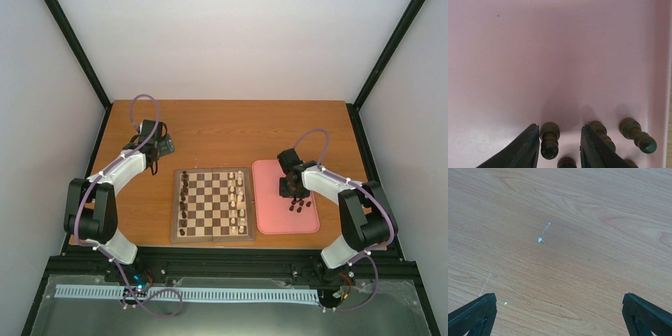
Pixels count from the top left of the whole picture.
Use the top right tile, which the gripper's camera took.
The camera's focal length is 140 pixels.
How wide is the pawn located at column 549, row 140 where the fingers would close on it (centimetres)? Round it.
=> approx. 1 cm
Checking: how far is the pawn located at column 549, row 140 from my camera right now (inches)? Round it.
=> approx. 3 in
